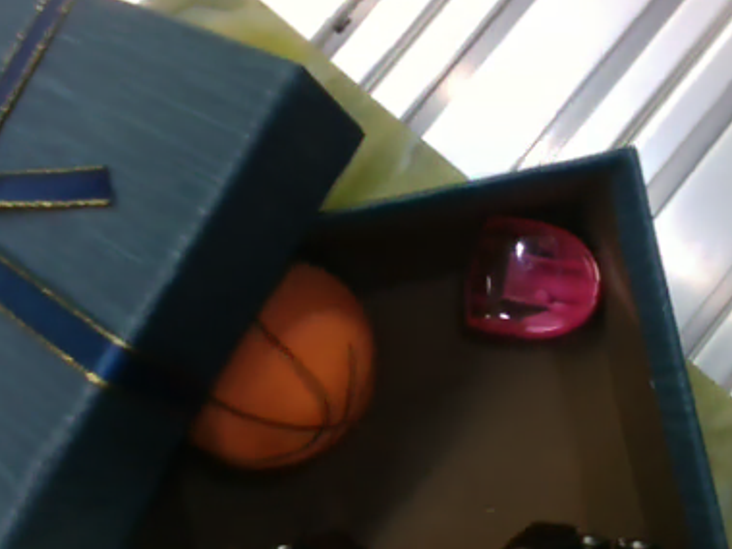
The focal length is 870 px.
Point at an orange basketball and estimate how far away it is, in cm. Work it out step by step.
Location: (290, 397)
Edges: (246, 467), (352, 296)
Span in the image = sqrt((352 - 246)^2 + (467 - 296)^2) = 201 px
Actual span ≈ 5.3 cm
Depth = focal length * actual span / span in the image = 870 * 5.3 / 201 = 22.9 cm
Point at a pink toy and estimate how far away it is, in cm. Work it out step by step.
Location: (532, 283)
Edges: (470, 271), (600, 290)
Span in the image = sqrt((600 - 470)^2 + (290 - 271)^2) = 131 px
Actual span ≈ 4.0 cm
Depth = focal length * actual span / span in the image = 870 * 4.0 / 131 = 26.6 cm
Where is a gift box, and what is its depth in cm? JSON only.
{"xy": [51, 285], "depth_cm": 19.0}
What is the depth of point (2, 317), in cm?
19.2
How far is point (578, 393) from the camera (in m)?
0.284
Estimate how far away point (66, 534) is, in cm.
18.5
